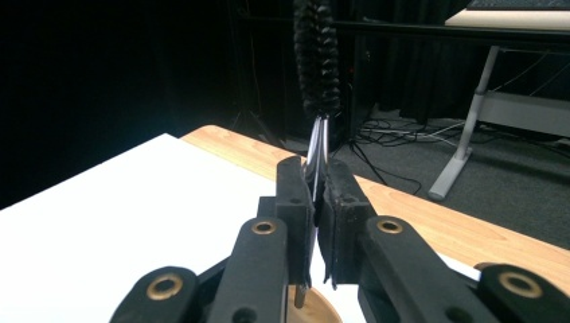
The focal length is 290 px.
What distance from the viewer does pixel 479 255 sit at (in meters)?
0.31

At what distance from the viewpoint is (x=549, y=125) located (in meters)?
1.33

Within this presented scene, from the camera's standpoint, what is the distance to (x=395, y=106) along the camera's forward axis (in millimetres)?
2045

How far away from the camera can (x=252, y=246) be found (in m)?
0.06

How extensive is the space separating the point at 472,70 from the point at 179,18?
1.61 m

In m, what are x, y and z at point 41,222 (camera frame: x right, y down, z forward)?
(-0.317, 0.080, 0.377)

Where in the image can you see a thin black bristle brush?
(319, 61)

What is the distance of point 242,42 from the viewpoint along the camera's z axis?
132.8 cm

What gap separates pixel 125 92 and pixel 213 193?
91.6cm

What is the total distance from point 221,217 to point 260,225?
1.012 feet

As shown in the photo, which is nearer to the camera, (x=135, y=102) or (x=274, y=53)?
(x=135, y=102)

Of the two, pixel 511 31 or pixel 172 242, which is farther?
pixel 511 31

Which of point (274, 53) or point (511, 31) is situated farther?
point (274, 53)

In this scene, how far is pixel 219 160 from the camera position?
0.48m

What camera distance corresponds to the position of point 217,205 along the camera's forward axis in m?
0.39

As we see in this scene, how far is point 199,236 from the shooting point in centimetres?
34.1

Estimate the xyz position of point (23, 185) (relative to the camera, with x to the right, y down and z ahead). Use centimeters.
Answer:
(-82.6, 7.5, 91.8)

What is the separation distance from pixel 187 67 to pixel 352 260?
1.36m
